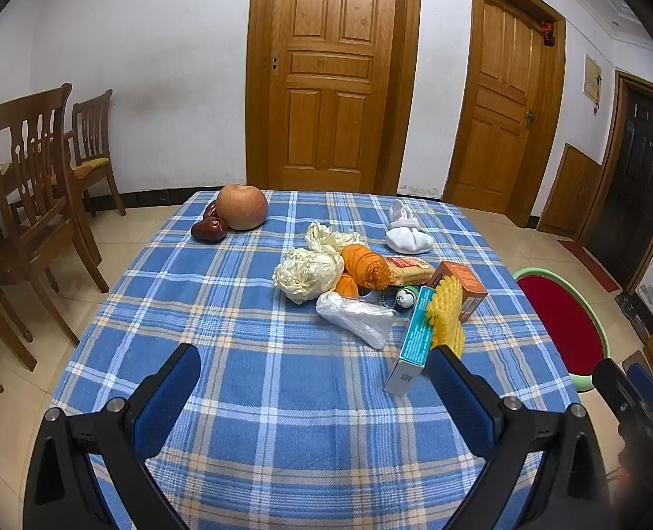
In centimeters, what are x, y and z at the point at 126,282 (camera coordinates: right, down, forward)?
(-24.7, 2.1, 26.8)

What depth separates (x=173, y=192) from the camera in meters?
1.589

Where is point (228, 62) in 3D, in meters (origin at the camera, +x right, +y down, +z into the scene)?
(-0.537, -1.144, 1.139)

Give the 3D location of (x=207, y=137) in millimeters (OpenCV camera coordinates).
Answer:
(-714, -780, 1407)

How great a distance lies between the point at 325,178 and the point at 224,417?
72.42 inches

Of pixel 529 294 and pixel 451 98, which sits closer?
pixel 529 294

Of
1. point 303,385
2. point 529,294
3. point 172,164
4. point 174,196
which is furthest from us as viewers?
point 174,196

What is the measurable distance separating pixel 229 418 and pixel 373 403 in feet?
0.362

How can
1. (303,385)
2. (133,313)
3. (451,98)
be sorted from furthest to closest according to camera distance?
1. (451,98)
2. (133,313)
3. (303,385)

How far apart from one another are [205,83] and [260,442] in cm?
169.9

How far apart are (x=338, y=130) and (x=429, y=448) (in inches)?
71.70

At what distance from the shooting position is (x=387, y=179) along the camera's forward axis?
1.673 metres

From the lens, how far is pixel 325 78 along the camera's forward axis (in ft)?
4.719

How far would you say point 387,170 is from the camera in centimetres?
165.1

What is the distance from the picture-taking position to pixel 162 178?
1.518 meters

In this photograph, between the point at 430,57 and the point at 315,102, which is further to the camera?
the point at 315,102

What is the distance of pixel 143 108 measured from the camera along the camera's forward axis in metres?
1.206

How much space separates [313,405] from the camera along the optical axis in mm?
185

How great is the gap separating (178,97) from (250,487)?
179.4 cm

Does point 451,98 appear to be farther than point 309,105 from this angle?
No

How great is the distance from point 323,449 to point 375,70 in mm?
1885

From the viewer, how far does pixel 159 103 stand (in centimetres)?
121.6

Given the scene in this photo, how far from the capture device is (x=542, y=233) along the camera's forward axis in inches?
74.82
